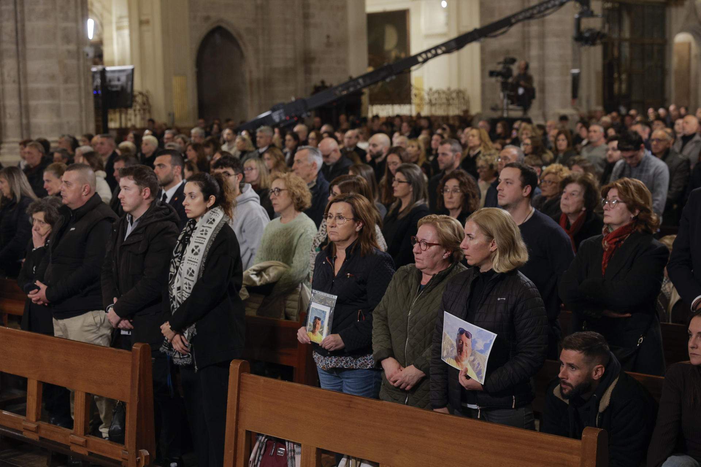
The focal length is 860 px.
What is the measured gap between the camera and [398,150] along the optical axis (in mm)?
8422

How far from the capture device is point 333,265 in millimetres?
4523

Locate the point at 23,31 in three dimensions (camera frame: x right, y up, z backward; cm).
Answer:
(-514, 317, -1353)

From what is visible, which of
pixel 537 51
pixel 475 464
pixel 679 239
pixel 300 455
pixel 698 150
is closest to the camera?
pixel 475 464

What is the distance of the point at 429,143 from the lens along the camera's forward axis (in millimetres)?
12711

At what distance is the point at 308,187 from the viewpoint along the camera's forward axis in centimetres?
740

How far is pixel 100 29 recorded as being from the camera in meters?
26.6

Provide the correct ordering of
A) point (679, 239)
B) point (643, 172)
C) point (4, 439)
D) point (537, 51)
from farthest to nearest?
1. point (537, 51)
2. point (643, 172)
3. point (4, 439)
4. point (679, 239)

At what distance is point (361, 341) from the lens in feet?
14.2

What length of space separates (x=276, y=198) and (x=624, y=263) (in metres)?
2.42

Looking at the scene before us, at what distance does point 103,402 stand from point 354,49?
19.0 metres

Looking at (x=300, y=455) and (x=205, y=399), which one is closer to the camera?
(x=300, y=455)

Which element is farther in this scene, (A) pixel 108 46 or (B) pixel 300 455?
(A) pixel 108 46

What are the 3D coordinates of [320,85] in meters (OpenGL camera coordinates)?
(-0.74, 3.69, -21.47)

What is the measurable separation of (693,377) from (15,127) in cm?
1245

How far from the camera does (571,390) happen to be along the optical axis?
146 inches

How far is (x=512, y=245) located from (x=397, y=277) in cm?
67

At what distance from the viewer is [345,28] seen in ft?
74.5

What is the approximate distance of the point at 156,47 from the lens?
69.2ft

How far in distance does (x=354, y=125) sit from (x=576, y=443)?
582 inches

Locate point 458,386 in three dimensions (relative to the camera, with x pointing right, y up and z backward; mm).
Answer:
(462, -654, -3680)

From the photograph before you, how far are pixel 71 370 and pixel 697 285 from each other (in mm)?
3157

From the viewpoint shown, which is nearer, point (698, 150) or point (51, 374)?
point (51, 374)
